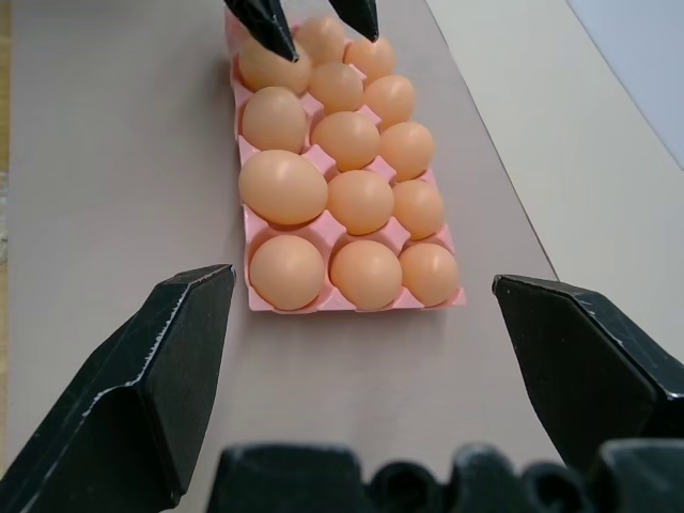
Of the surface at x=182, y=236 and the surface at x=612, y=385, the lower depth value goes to the surface at x=612, y=385.
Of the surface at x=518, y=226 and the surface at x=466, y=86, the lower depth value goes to the surface at x=518, y=226.
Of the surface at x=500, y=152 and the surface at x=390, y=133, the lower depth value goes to the surface at x=390, y=133.
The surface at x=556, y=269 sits fourteen inches from the camera.
